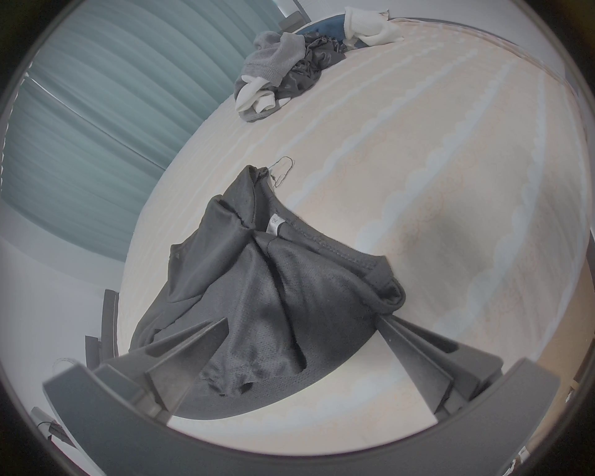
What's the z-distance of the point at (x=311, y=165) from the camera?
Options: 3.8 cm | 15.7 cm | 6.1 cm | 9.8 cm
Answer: 15.7 cm
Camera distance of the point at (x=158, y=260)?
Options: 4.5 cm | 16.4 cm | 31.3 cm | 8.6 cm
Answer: 31.3 cm
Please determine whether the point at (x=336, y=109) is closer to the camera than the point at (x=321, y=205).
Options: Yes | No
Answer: No
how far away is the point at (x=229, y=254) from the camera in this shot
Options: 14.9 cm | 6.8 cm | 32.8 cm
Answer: 14.9 cm
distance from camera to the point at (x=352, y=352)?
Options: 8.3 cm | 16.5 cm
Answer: 8.3 cm
